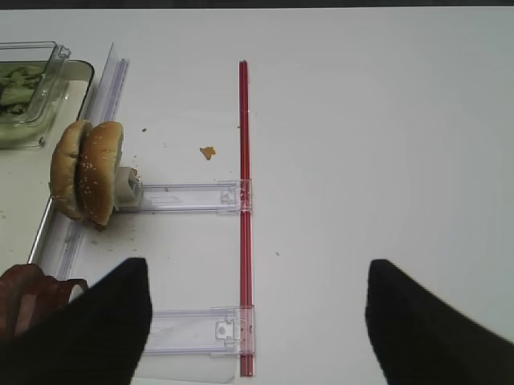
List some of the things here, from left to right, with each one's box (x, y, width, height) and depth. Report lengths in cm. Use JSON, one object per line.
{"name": "clear plastic container", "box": [0, 42, 70, 106], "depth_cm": 46.8}
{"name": "metal tray", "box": [0, 61, 94, 209], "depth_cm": 42.2}
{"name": "dark red object", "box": [0, 264, 44, 76], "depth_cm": 27.5}
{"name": "sesame burger bun", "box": [50, 120, 42, 101], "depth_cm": 31.6}
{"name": "dark red object", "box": [53, 279, 35, 32], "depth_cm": 28.3}
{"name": "sesame burger bun", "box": [77, 122, 47, 105], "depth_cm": 31.4}
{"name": "brown crumb", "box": [200, 147, 16, 13], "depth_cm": 44.2}
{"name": "dark red object", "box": [239, 60, 15, 317], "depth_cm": 30.9}

